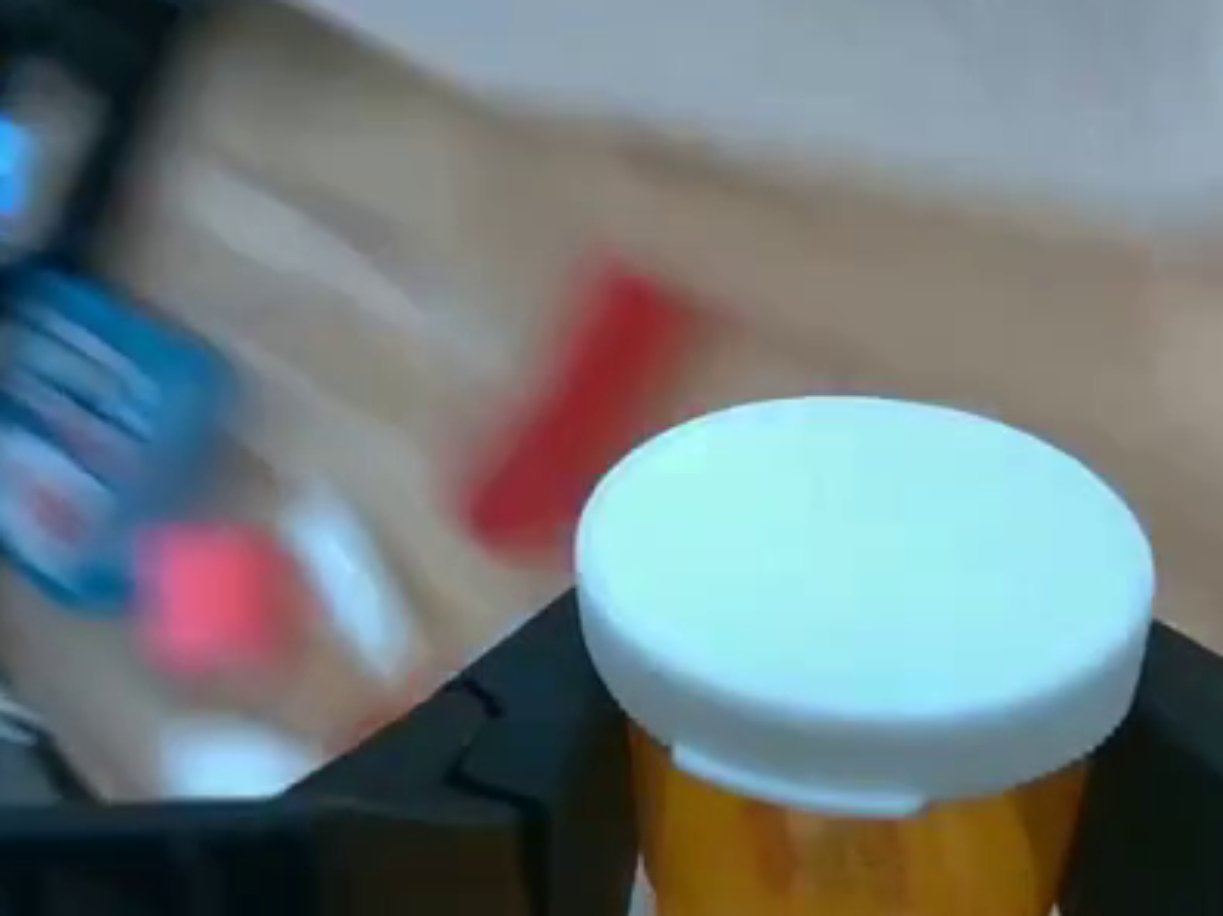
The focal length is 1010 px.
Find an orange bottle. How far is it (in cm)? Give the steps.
Location: (856, 657)
Edge pixels: (614, 694), (1131, 694)
Apparent size = 1131 - 614 = 517 px
Actual size ≈ 3.6 cm
Distance from the camera = focal length * actual size / apparent size = 1010 * 3.6 / 517 = 7.0 cm
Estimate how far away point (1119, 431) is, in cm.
28.0
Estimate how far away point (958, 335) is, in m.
0.310
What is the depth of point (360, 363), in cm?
45.5
